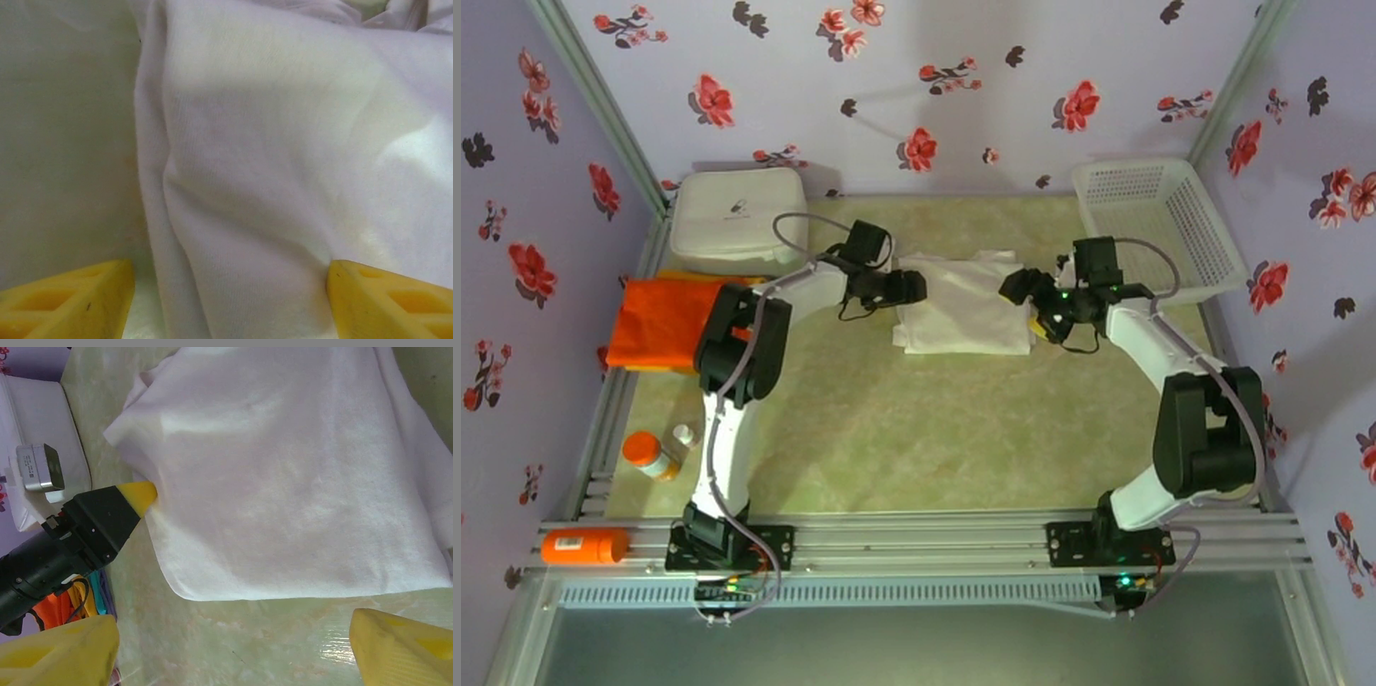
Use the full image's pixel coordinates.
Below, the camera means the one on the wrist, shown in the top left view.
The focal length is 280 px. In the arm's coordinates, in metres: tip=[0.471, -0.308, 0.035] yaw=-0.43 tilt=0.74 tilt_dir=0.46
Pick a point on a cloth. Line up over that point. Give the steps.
Cloth: pixel (283, 155)
Where the gripper would land: (229, 255)
Gap right in the picture ≈ 0.013 m
Gap up in the picture ≈ 0.034 m
Picture right, in the arm's axes = (cos(yaw), sin(yaw)) = (cos(-0.43), sin(-0.43)) = (0.909, -0.417)
Picture up, in the arm's axes = (-sin(yaw), cos(yaw)) = (0.417, 0.909)
Move = gap right × picture right + gap up × picture up = 0.013 × (0.909, -0.417) + 0.034 × (0.417, 0.909) = (0.026, 0.025) m
New position = tip + move = (0.471, -0.308) + (0.026, 0.025) = (0.497, -0.283) m
Length of the move = √(0.026² + 0.025²) = 0.036 m
Lined up to begin with (within 0.02 m)? 0.036 ≥ 0.02, so no
